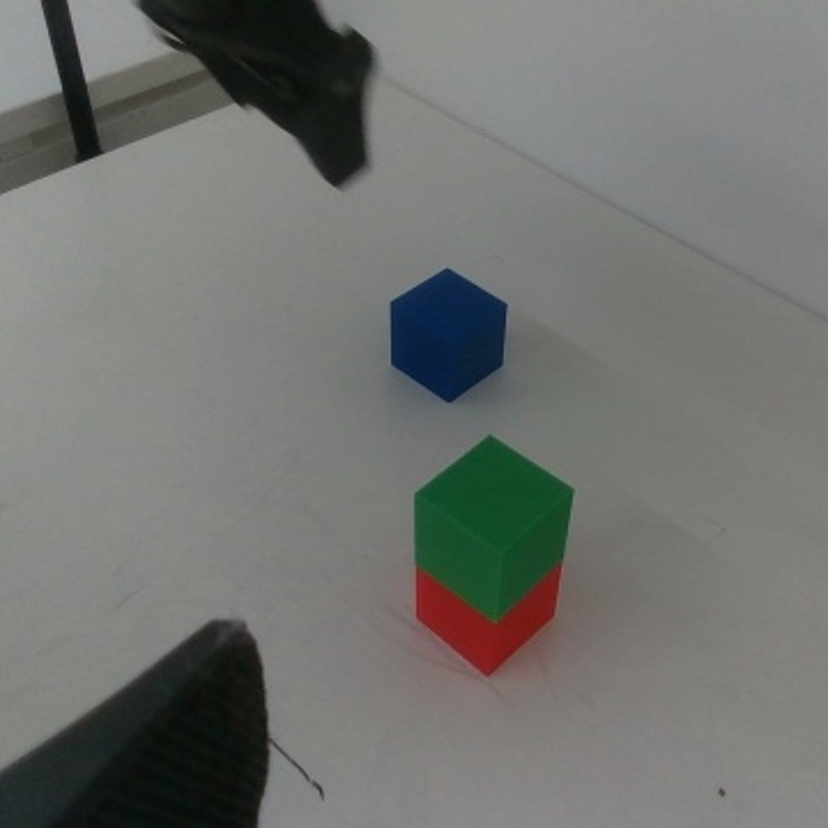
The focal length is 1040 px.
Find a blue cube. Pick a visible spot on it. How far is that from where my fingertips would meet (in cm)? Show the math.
Where the fingertips would meet: at (578, 699), depth: about 11.9 cm
Blue cube: at (449, 334), depth: about 60.0 cm
Ahead = object depth - fingertip depth = 60.0 - 11.9 = 48.1 cm
Right of the fingertips: about -4.5 cm
Down from the fingertips: about -8.1 cm
Total distance = sqrt(ahead^2 + right^2 + down^2) = sqrt(48.1^2 + (-4.5)^2 + (-8.1)^2) = 49.0 cm
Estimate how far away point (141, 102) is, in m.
0.925
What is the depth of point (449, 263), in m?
0.731
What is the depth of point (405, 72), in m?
0.890
